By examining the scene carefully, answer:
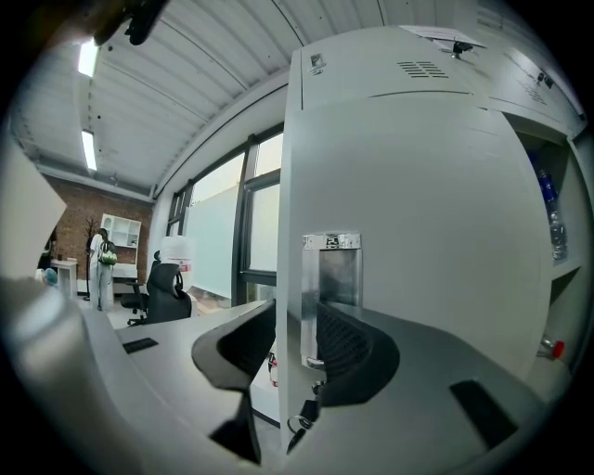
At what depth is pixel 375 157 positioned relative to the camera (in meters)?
0.119

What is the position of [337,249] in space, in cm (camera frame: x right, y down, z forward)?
(3.5, 1.3, 11.7)

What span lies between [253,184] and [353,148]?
1287mm

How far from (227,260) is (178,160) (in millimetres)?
2045

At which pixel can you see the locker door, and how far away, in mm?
(409, 186), 108 mm

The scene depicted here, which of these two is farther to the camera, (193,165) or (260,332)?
(193,165)

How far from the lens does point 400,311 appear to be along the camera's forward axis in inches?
3.89

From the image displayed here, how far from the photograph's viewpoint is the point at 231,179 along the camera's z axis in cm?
161.0

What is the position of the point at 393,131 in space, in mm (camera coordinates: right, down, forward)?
(107, -114, 115)

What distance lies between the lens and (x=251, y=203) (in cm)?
130.5

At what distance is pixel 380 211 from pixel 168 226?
3859mm

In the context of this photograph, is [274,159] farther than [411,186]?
Yes

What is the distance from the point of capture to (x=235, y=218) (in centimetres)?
127.9

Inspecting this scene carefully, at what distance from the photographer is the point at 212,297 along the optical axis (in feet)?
4.977

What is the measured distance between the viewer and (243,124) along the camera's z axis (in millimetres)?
1307

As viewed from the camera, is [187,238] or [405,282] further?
[187,238]

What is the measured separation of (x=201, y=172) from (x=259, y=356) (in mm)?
2864

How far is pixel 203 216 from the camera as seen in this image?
1.800 m
